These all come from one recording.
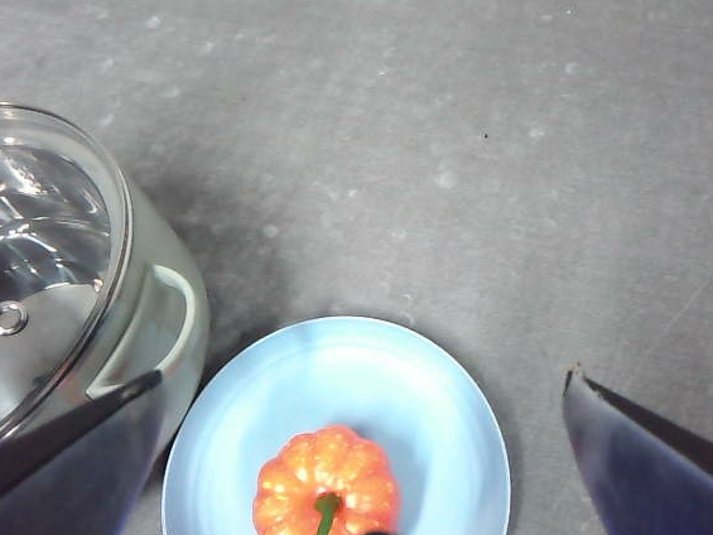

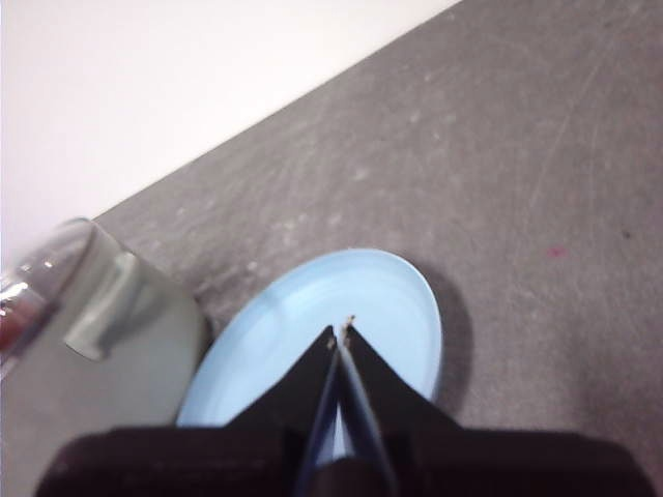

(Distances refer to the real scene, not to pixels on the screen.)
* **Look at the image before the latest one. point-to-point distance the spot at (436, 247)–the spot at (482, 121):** 0.13 metres
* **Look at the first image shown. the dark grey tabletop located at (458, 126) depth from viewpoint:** 0.48 metres
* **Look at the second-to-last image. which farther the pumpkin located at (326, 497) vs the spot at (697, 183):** the spot at (697, 183)
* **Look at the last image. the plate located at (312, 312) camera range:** 0.36 metres
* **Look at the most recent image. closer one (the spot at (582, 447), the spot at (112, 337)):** the spot at (582, 447)
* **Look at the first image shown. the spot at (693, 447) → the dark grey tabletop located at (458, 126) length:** 0.42 metres
